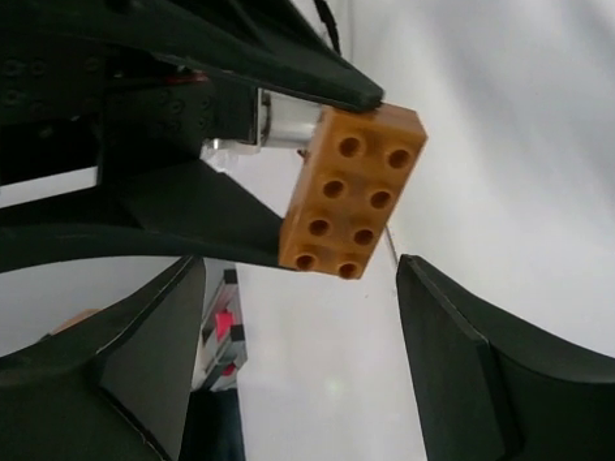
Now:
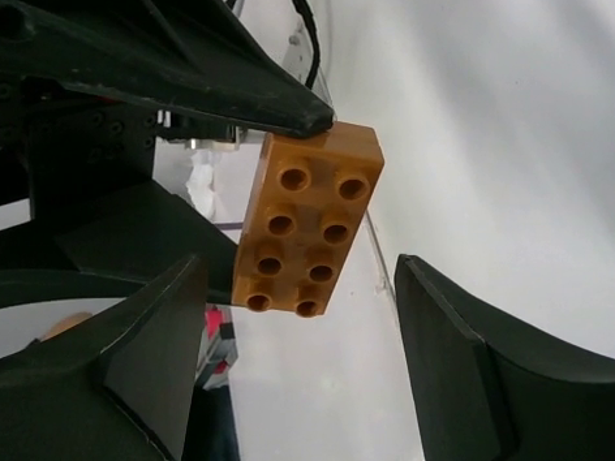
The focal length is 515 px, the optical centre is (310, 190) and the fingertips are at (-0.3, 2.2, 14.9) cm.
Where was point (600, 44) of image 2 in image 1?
[611, 52]
